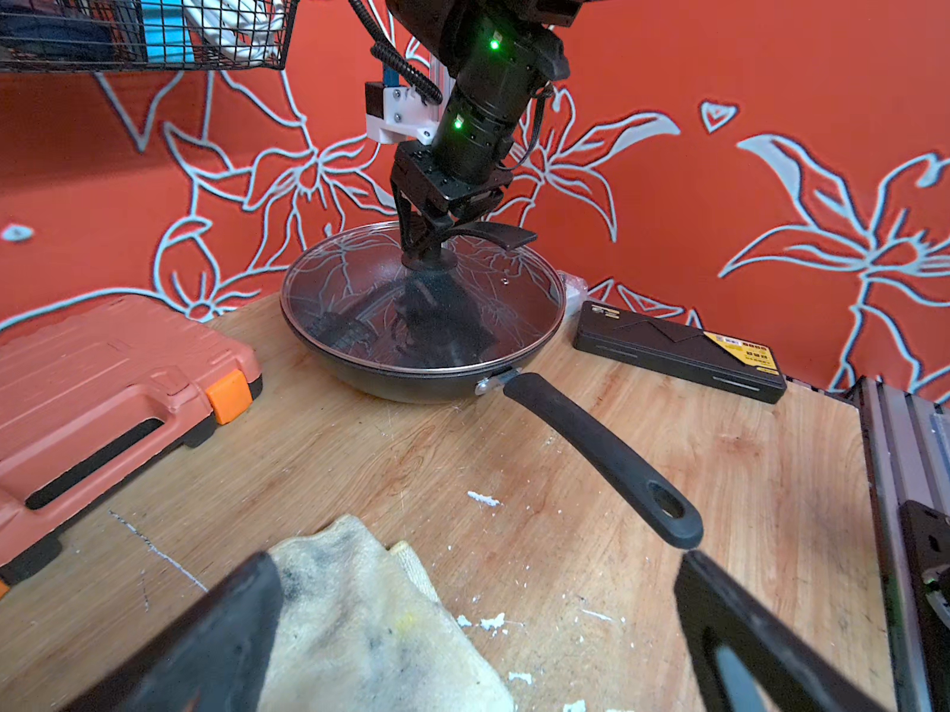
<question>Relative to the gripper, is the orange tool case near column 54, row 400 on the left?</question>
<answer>yes</answer>
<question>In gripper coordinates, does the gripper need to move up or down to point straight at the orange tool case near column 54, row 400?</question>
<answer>down</answer>
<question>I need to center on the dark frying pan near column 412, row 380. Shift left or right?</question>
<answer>left</answer>
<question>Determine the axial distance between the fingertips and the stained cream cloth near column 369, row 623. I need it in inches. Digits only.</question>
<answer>3.1</answer>
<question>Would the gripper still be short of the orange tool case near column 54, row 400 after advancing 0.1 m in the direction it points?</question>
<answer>yes</answer>
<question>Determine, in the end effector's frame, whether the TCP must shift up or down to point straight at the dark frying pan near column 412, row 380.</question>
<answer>down</answer>
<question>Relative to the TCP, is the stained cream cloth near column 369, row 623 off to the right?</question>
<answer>no</answer>
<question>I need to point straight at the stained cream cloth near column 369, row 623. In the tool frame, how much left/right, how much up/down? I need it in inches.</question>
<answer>left by 2.5, down by 6.2</answer>
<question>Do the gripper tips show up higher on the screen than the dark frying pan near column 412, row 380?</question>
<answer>no</answer>
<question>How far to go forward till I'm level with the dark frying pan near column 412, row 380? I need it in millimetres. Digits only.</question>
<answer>225</answer>
